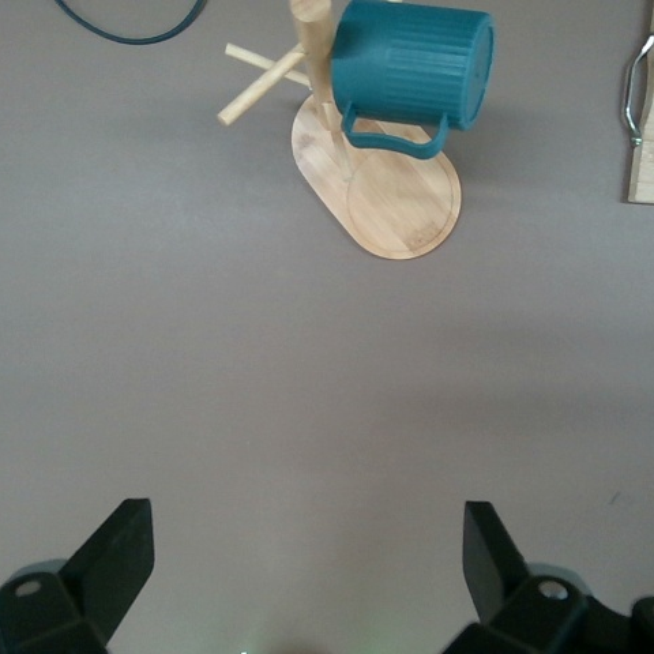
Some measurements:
Query: The gripper tips — how far from the dark teal ribbed cup @ column 408, row 61 in centimetres?
Result: Approx. 31.4 centimeters.
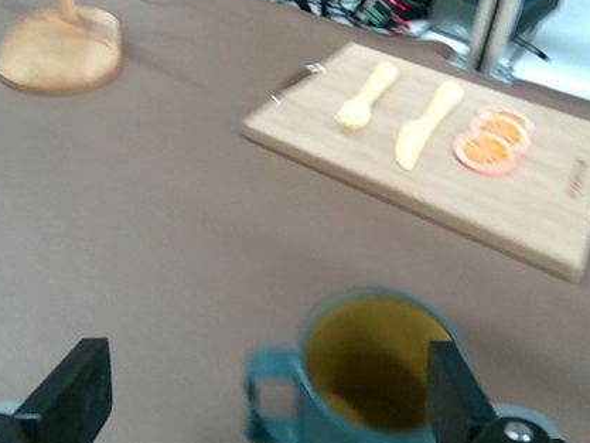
Query: The gripper tips — how far from the wooden board @ column 535, row 214 in centimetres?
Result: Approx. 37.5 centimeters.
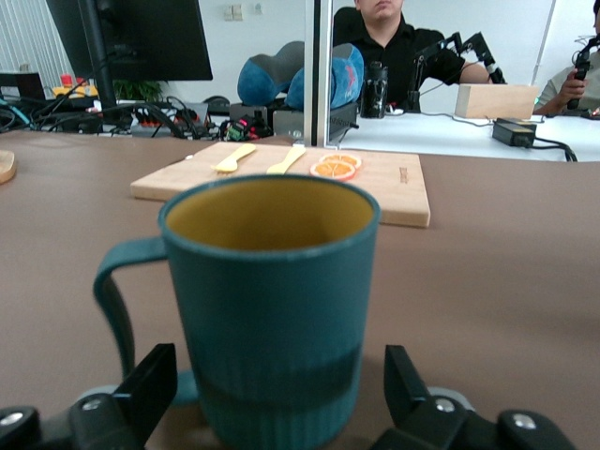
Query: The gripper tips — how far from the cup @ column 277, row 281 in centimetres?
Result: Approx. 7.5 centimeters.
